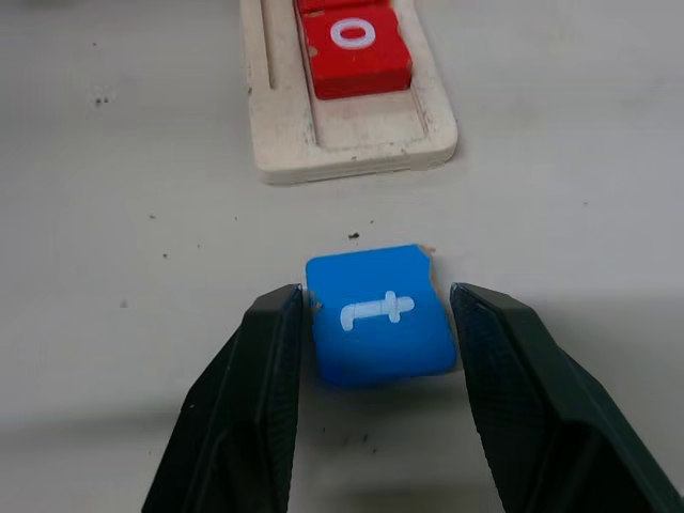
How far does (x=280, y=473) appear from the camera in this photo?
0.232 feet

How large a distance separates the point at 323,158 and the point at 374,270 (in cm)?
3.9

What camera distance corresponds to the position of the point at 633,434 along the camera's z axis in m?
0.06

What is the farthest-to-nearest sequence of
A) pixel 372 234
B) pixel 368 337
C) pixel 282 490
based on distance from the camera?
pixel 372 234 → pixel 368 337 → pixel 282 490

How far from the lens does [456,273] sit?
0.364 ft

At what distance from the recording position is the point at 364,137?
12.9 cm

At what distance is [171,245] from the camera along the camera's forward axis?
0.12m

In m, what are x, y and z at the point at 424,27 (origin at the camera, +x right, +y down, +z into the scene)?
(0.033, -0.083, 0.154)

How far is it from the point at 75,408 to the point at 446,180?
11.2 centimetres

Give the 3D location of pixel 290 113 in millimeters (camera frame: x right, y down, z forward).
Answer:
(-14, -43, 130)

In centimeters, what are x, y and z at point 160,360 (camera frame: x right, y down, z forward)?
(-4.2, 2.5, 10.2)

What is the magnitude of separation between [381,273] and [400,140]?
0.162 feet

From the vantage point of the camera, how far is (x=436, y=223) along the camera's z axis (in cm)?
11.8

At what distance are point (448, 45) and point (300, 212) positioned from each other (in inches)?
3.33

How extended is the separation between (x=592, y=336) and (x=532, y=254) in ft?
0.08

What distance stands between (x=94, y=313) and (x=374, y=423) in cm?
7.5

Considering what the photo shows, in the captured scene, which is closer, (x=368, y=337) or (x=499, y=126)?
(x=368, y=337)

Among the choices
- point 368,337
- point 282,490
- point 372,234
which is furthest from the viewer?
point 372,234

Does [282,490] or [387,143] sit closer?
[282,490]

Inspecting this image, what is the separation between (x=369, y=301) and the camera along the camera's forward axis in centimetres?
9.6

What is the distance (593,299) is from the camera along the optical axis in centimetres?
10.7

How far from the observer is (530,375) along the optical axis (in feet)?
0.21

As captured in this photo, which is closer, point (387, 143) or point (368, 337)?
point (368, 337)
